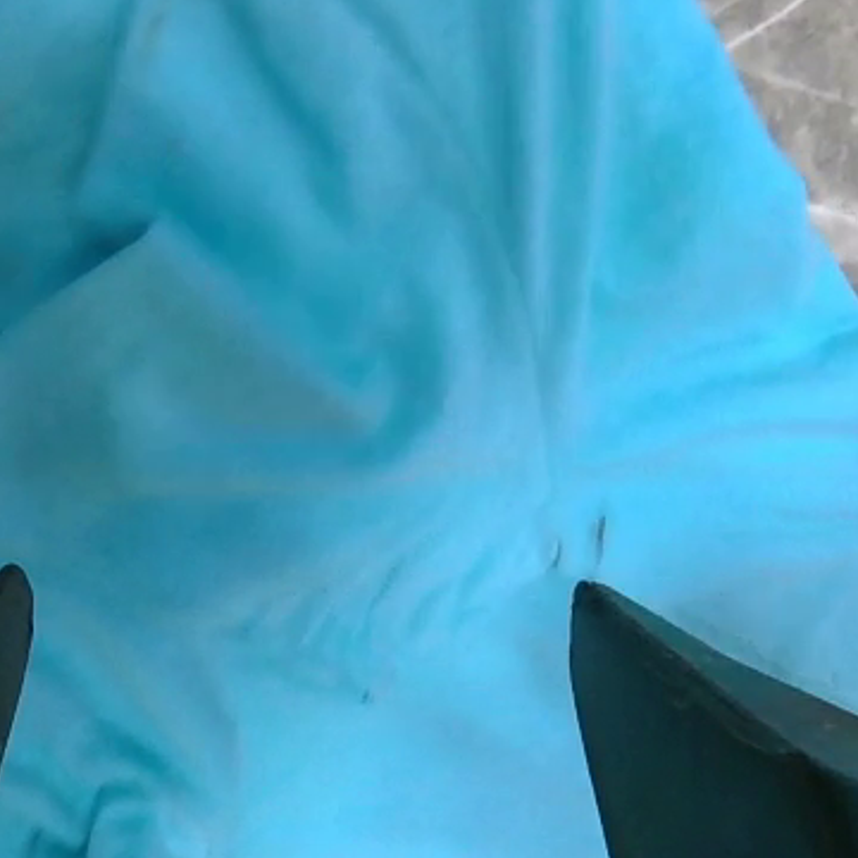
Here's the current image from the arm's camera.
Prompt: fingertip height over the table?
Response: Roughly 0.089 m.

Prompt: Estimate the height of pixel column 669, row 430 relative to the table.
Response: Roughly 0.000 m.

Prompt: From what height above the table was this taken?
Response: Roughly 0.197 m.

